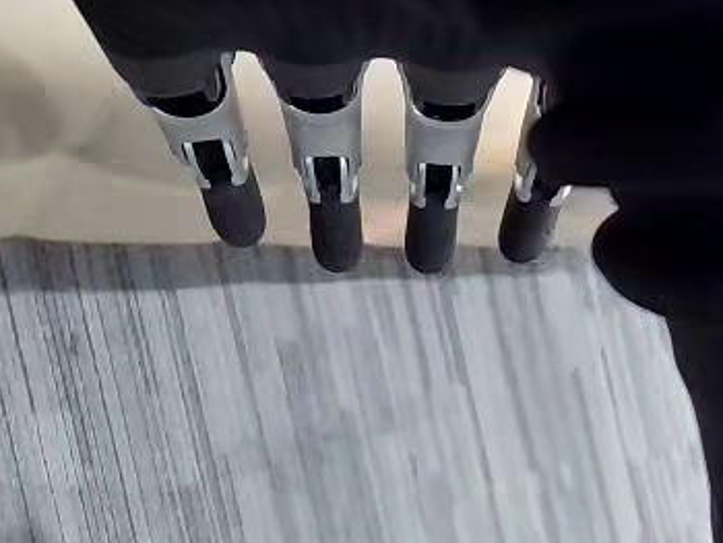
the surface at x=124, y=265 or the surface at x=228, y=83 farther away: The surface at x=124, y=265
less depth (the surface at x=199, y=17 vs the surface at x=302, y=141): The surface at x=199, y=17
the surface at x=416, y=226 distance from lens: 6.9 inches
camera range to the surface at x=680, y=290: 2.3 inches
